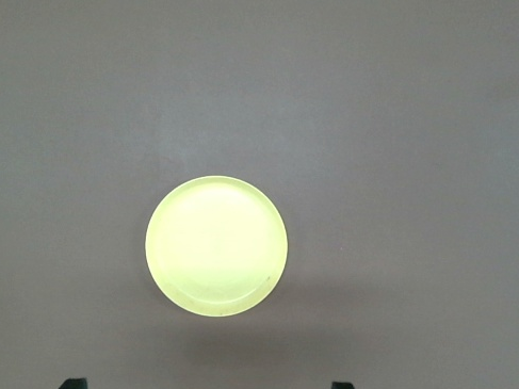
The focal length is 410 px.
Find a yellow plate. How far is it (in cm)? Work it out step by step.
Location: (217, 245)
Edges: (145, 246), (287, 246)
Apparent span = 287 - 145 = 142 px
Real span ≈ 18.7 cm
Depth = focal length × real span / apparent span = 410 × 18.7 / 142 = 54.0 cm
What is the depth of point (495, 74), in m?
0.539
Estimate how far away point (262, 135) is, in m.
0.545
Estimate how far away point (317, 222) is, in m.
0.556
